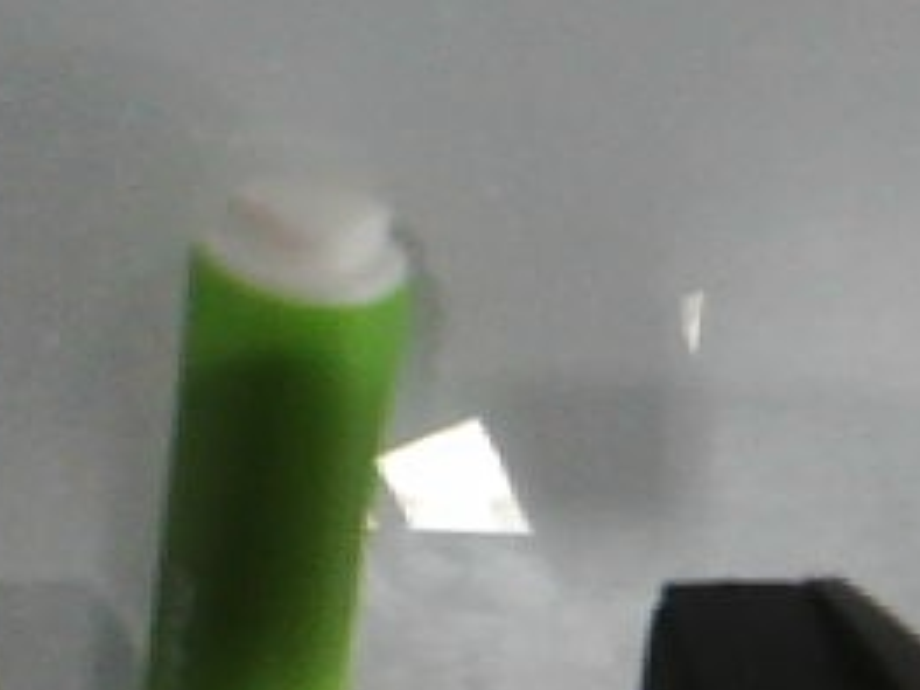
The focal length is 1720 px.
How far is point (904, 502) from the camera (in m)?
0.142
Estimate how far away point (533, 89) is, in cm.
13.0
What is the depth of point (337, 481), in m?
0.123
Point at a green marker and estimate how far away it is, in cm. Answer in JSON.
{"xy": [295, 334], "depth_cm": 11.8}
